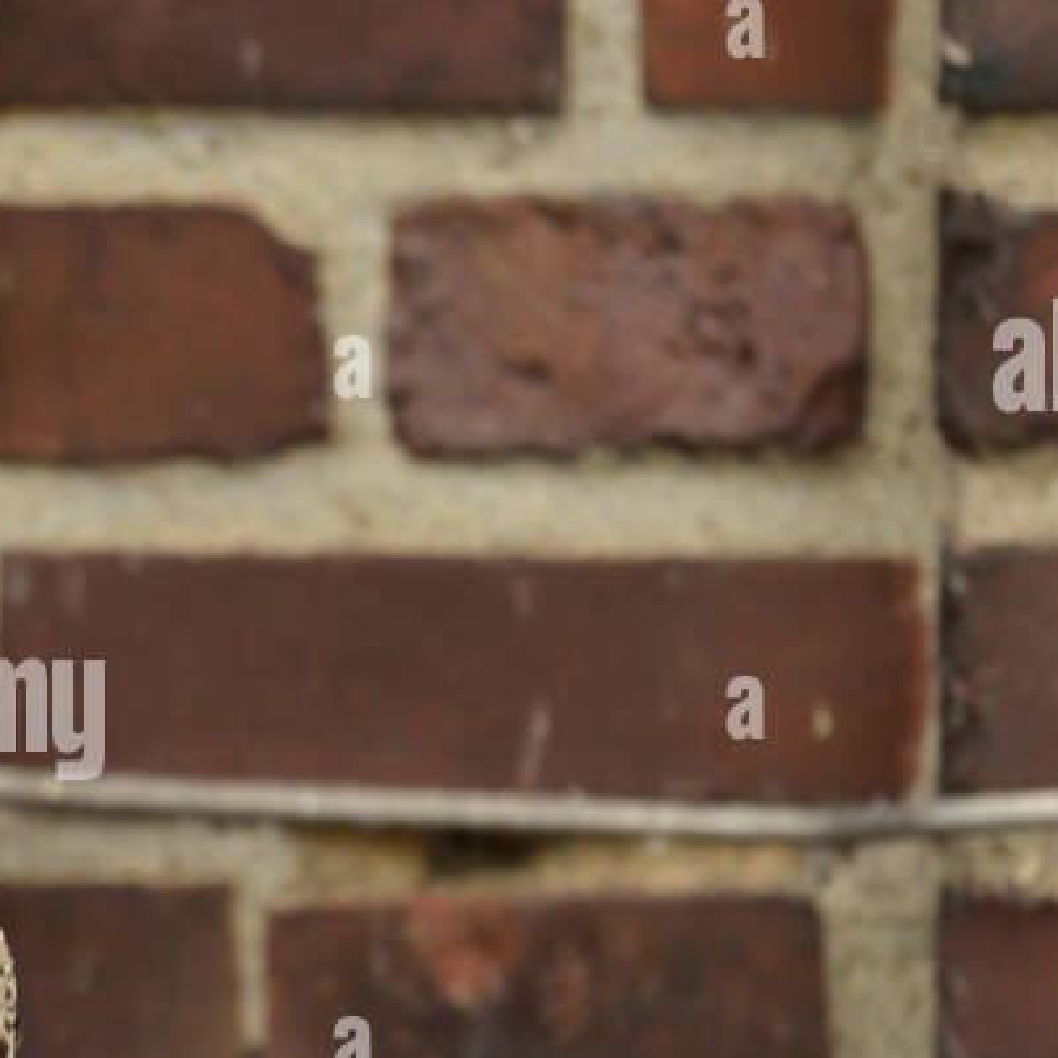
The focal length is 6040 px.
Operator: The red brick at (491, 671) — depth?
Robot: Its depth is about 4.7ft.
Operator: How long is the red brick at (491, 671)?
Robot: It's 0.7ft long.
